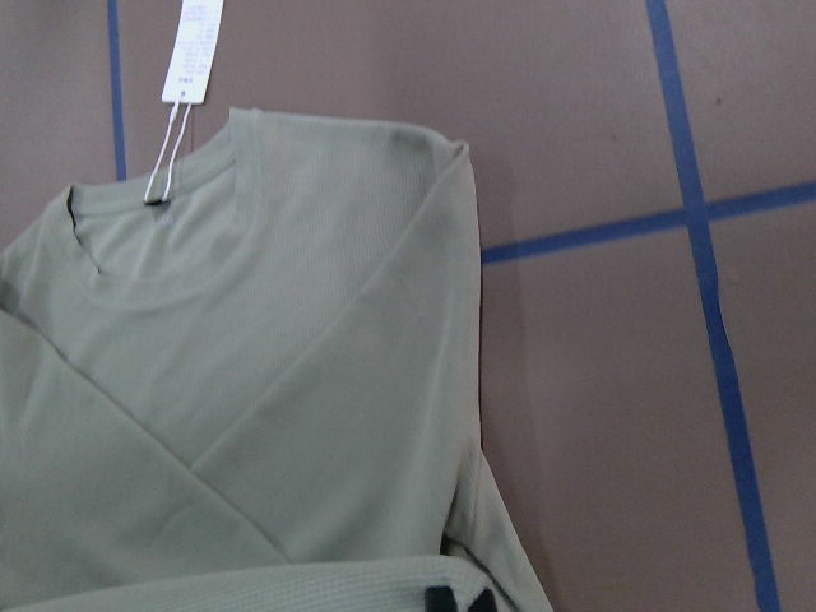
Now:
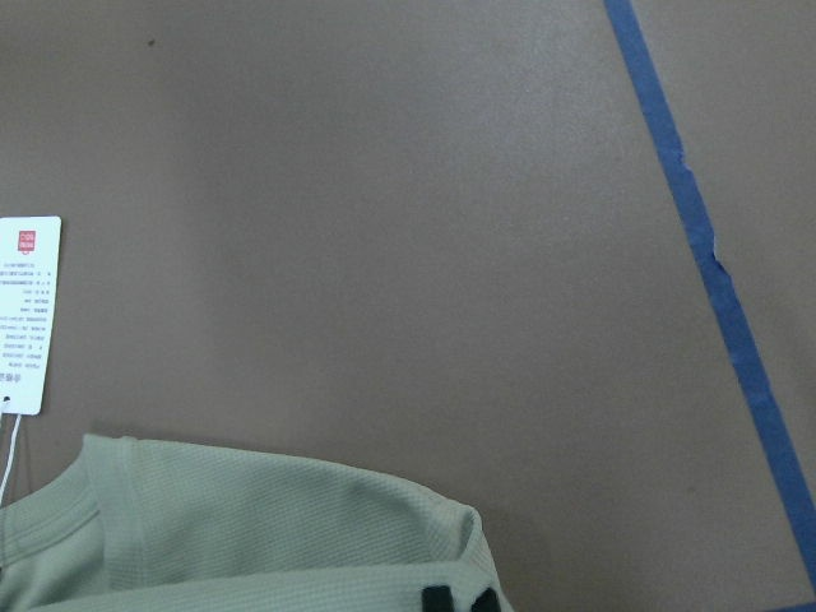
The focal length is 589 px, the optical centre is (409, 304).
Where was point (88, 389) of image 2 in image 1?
[235, 87]
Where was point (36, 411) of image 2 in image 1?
[200, 101]
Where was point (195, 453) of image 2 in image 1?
[299, 120]
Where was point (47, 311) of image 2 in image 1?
[213, 37]
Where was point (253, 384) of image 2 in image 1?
[340, 80]
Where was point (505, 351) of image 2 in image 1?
[511, 51]
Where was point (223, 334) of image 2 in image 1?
[325, 47]
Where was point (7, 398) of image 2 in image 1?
[183, 92]
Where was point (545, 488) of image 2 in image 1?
[524, 142]
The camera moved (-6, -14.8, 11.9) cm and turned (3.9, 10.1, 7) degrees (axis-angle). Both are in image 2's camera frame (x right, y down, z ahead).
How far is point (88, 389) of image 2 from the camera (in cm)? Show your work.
Same point in image 1: (235, 87)
Lens distortion: small
With the camera's turn undone = (235, 87) rotated by (-3.9, -10.1, -7) degrees = (95, 147)
Parallax in y = 147 - 389 = -242 px
Pixels from centre = 147 - 304 = -157 px
Depth = (focal length × move down - pixels from centre × move ahead) / parallax = (589 × (-14.8) - (-157) × 11.9) / (-242) = (-8717.2 - (-1868.3)) / (-242) = -6848.9 / (-242) = 28.3 cm
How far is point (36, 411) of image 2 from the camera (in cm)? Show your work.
Same point in image 1: (200, 101)
Lens distortion: small
With the camera's turn undone = (200, 101) rotated by (-3.9, -10.1, -7) degrees = (57, 165)
Parallax in y = 165 - 411 = -246 px
Pixels from centre = 165 - 304 = -139 px
Depth = (focal length × move down - pixels from centre × move ahead) / parallax = (589 × (-14.8) - (-139) × 11.9) / (-246) = (-8717.2 - (-1654.1)) / (-246) = -7063.1 / (-246) = 28.7 cm
